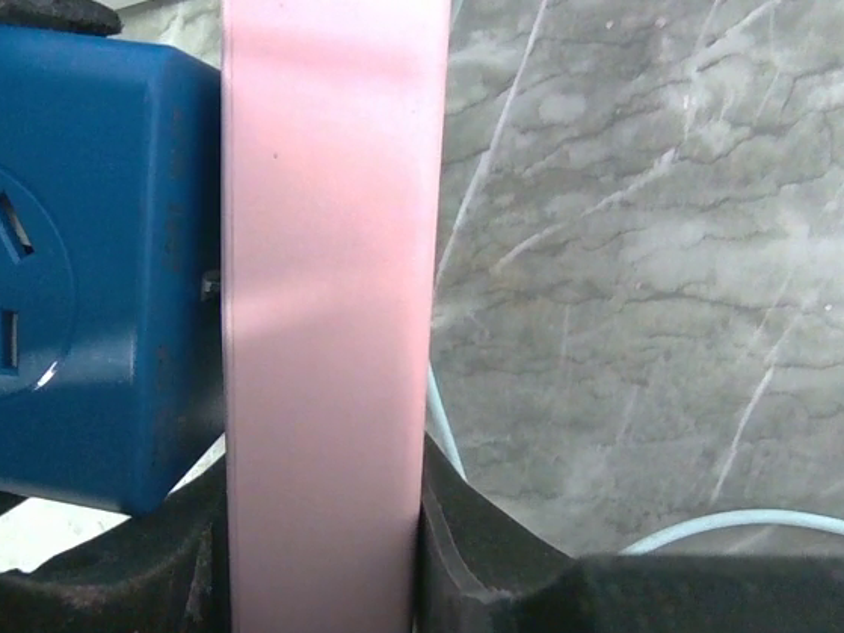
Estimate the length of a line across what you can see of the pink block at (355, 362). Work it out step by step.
Real size ~ 2.7 cm
Edge pixels: (227, 362), (426, 362)
Apparent size = 426 - 227 = 199 px
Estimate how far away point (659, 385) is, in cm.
14.6
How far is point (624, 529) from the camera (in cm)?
15.3
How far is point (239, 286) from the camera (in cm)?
8.6
